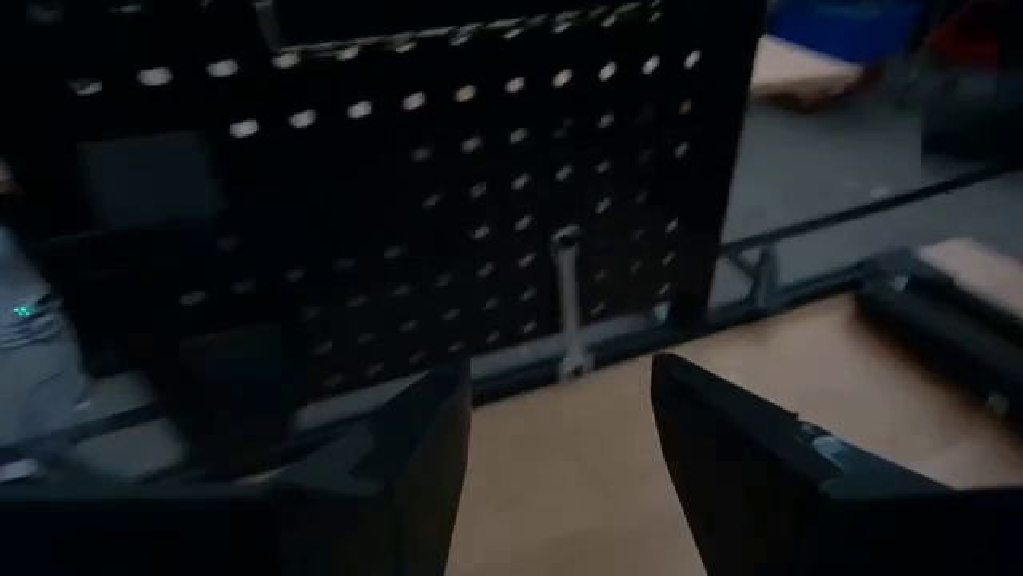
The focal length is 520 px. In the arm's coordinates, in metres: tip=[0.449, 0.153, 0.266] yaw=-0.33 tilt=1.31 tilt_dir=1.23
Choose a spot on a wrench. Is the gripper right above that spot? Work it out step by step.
Wrench: pixel (568, 304)
Where the gripper would land: below the picture
Error right in the picture ≈ 0.036 m
Error up in the picture ≈ 0.256 m
Picture right, in the arm's axes = (cos(yaw), sin(yaw)) = (cos(-0.33), sin(-0.33)) = (0.946, -0.324)
Picture up, in the arm's axes = (-sin(yaw), cos(yaw)) = (0.324, 0.946)
Move = error right × picture right + error up × picture up = 0.036 × (0.946, -0.324) + 0.256 × (0.324, 0.946) = (0.117, 0.231) m
Target = tip + move = (0.449, 0.153) + (0.117, 0.231) = (0.566, 0.384) m
Length of the move = √(0.117² + 0.231²) = 0.259 m
Lined up (within 0.02 m)? 0.259 ≥ 0.02, so no
